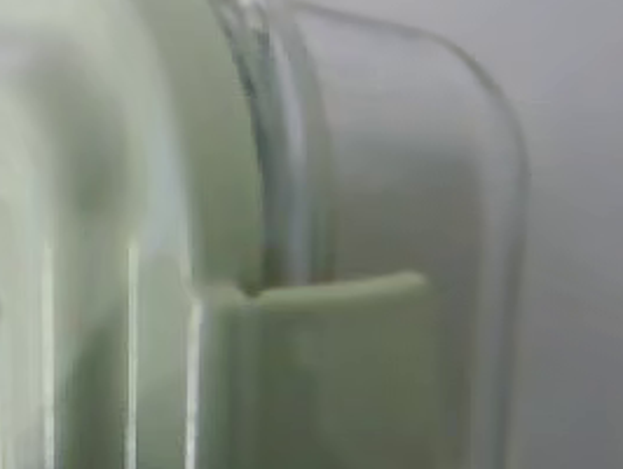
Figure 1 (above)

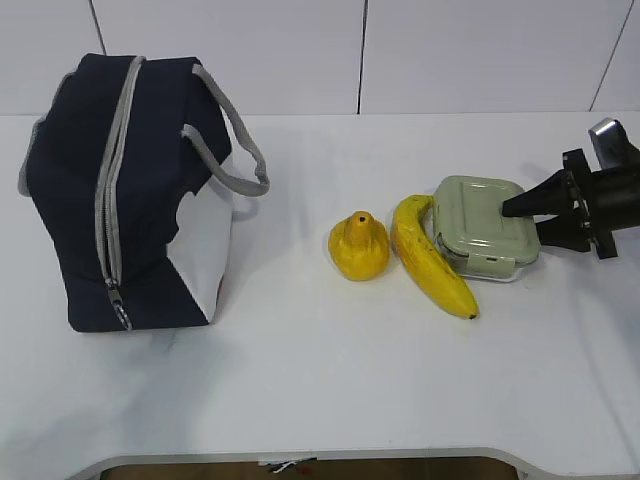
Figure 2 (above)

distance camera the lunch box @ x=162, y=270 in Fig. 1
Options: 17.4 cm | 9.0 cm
9.0 cm

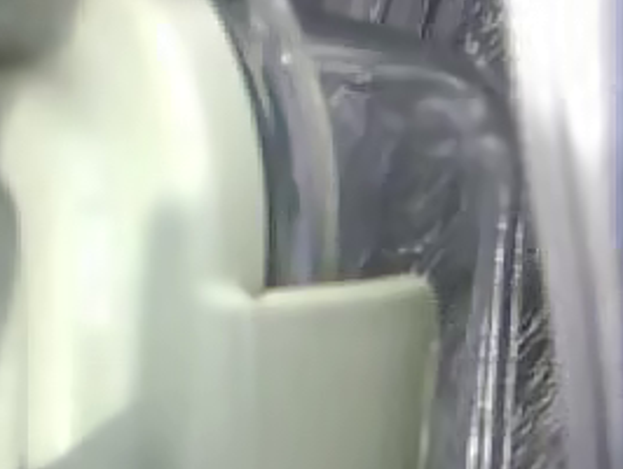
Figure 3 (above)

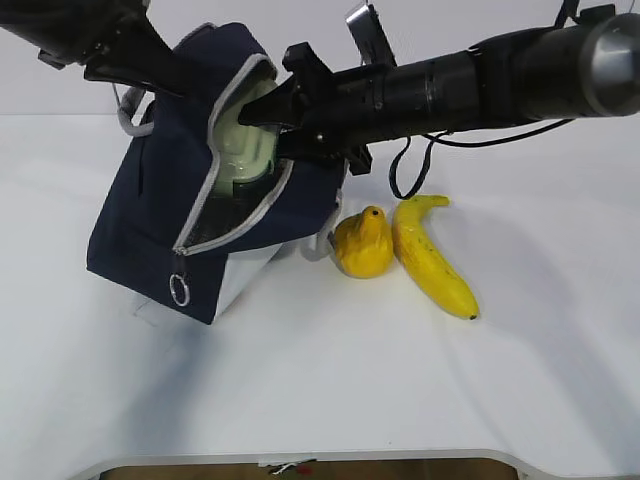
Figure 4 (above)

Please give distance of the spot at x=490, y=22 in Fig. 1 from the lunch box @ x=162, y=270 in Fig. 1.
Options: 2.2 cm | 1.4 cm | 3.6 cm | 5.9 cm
5.9 cm

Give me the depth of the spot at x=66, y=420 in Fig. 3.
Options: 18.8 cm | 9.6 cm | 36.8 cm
9.6 cm

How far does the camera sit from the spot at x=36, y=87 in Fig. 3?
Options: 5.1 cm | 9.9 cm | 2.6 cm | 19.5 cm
9.9 cm

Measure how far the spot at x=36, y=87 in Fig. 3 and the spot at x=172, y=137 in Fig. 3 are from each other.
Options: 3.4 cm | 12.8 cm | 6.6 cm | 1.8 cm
1.8 cm

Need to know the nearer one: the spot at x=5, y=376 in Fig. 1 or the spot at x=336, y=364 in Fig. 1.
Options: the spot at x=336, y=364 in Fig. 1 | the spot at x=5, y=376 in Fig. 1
the spot at x=336, y=364 in Fig. 1

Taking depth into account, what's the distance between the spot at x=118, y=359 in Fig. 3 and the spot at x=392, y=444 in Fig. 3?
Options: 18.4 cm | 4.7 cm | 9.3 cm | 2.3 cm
2.3 cm

